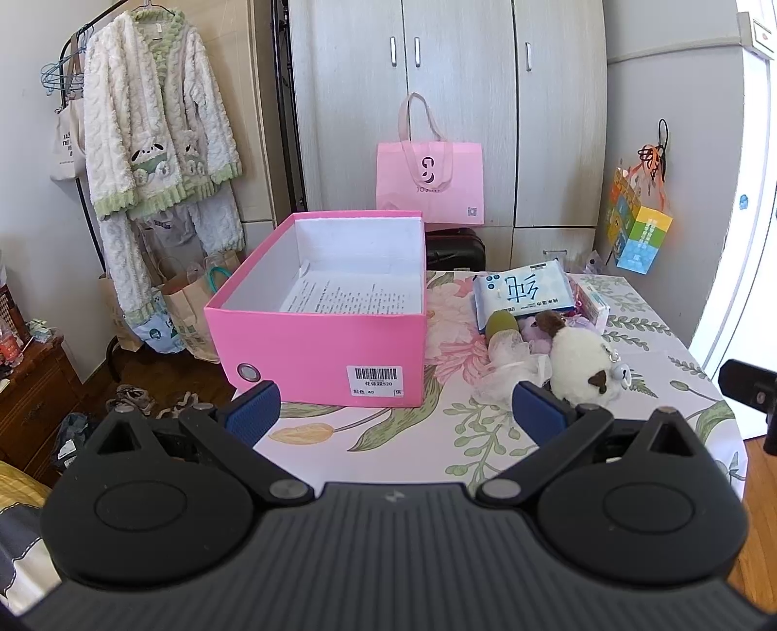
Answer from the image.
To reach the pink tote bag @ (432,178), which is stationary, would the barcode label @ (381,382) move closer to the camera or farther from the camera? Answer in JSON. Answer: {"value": "farther"}
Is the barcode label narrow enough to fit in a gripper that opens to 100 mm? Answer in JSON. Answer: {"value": true}
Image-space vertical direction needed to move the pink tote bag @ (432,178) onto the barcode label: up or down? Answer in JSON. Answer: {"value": "down"}
